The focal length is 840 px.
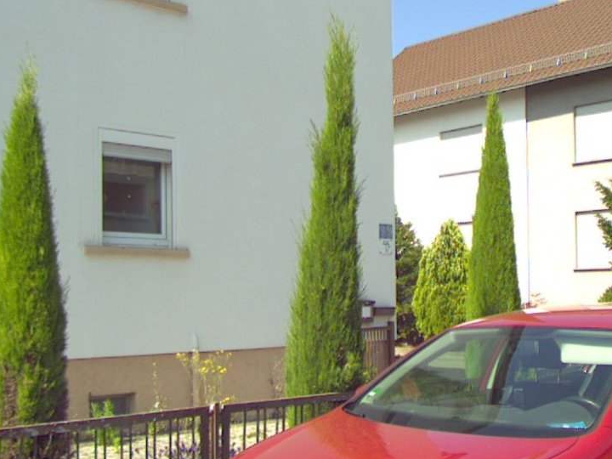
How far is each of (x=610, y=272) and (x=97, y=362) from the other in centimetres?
1683

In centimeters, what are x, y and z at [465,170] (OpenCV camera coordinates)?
(475, -168, 2557)

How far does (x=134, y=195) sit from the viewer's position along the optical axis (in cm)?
1021

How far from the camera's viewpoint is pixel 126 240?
9198mm

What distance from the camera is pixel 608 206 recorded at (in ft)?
75.2

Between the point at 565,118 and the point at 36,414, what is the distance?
60.8ft

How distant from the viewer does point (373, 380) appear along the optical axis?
446cm

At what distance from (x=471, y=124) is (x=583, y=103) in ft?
11.6

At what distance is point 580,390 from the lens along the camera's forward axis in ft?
15.0

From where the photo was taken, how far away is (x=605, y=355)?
3974 mm

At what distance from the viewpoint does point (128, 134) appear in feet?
30.0

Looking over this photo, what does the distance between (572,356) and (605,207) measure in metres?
19.5

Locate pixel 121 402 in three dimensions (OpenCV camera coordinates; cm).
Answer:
(-201, 181, 899)

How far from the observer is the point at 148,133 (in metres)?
9.31

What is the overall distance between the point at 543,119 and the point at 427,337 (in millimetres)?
20330

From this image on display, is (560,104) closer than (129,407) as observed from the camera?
No

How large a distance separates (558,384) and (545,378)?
133 mm

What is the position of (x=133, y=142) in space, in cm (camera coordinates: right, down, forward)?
(-188, -90, 917)

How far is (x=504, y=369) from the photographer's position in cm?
508
